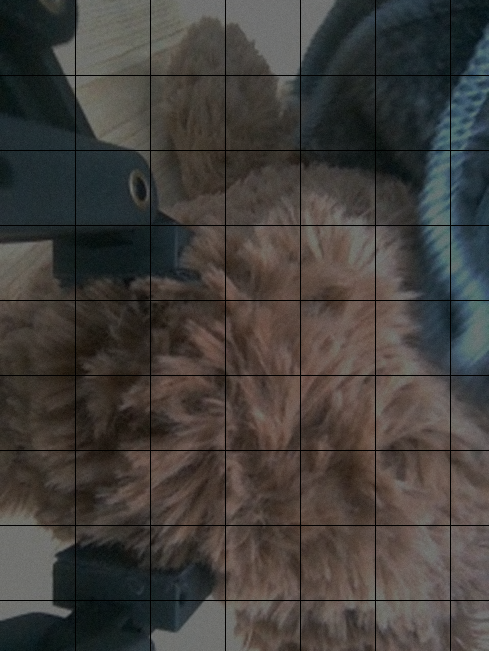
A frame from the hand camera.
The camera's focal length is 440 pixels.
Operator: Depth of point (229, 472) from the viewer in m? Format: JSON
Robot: {"answer_m": 0.071}
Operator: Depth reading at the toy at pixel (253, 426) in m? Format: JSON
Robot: {"answer_m": 0.072}
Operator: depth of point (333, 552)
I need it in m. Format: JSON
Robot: {"answer_m": 0.071}
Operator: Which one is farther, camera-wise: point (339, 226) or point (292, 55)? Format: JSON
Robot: {"answer": "point (292, 55)"}
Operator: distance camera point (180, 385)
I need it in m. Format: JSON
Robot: {"answer_m": 0.072}
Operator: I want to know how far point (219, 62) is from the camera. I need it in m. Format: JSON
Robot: {"answer_m": 0.190}
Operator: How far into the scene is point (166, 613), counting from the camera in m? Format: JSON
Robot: {"answer_m": 0.070}
